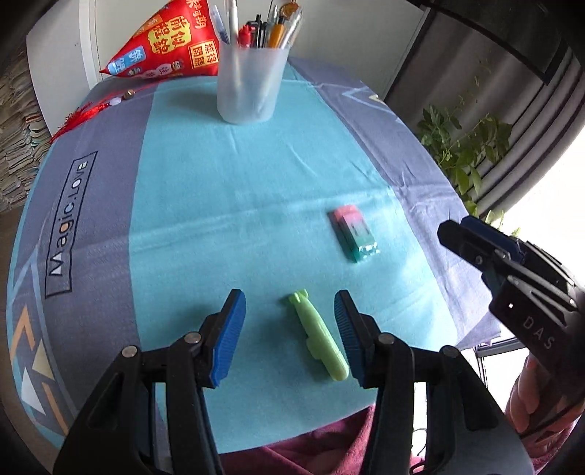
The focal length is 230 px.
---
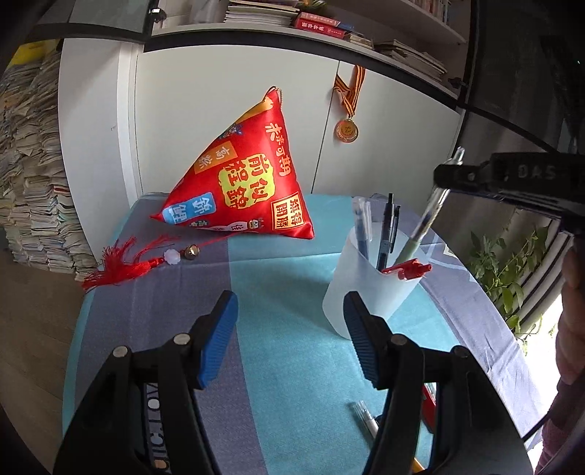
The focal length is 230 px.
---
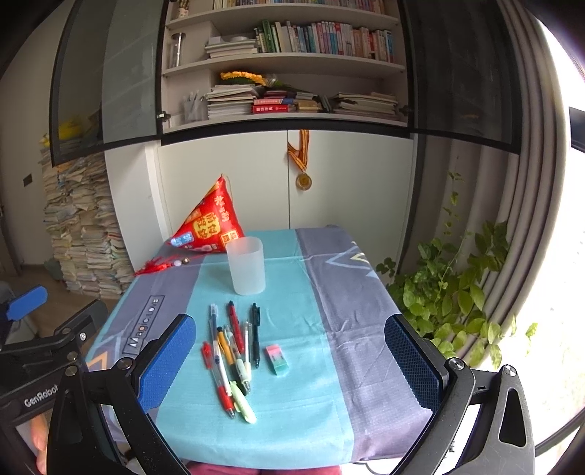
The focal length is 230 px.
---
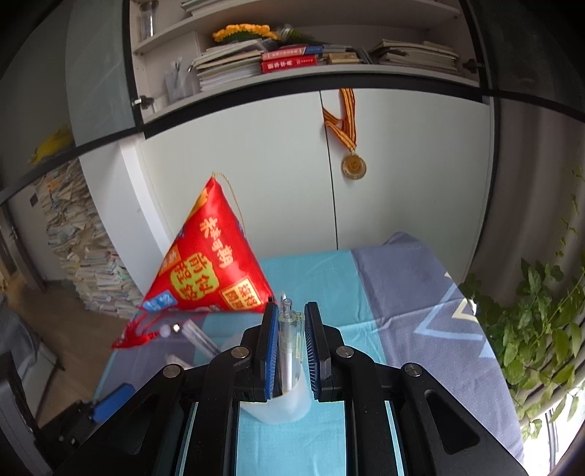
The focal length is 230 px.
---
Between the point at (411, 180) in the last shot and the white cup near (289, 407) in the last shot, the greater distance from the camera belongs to the point at (411, 180) in the last shot.
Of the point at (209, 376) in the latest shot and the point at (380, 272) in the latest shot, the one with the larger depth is the point at (380, 272) in the latest shot.
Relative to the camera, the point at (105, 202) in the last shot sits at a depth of 21 inches.
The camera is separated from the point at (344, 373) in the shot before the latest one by 11 inches.
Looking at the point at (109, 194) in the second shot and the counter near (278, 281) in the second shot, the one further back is the point at (109, 194) in the second shot.
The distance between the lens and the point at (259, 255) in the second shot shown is 11 inches.
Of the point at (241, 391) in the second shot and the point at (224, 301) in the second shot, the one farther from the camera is the point at (241, 391) in the second shot.
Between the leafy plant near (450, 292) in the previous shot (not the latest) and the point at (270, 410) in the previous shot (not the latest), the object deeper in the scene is the leafy plant near (450, 292) in the previous shot (not the latest).
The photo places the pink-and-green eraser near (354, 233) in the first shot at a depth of 7 inches.
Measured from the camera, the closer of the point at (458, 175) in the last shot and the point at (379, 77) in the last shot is the point at (379, 77) in the last shot.
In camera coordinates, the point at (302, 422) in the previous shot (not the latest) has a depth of 8 inches.
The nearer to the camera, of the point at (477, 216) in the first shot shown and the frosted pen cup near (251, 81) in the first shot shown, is the frosted pen cup near (251, 81) in the first shot shown.
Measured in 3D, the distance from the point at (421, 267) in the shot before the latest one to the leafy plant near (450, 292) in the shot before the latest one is 5 inches.
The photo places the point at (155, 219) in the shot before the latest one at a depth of 32 inches.
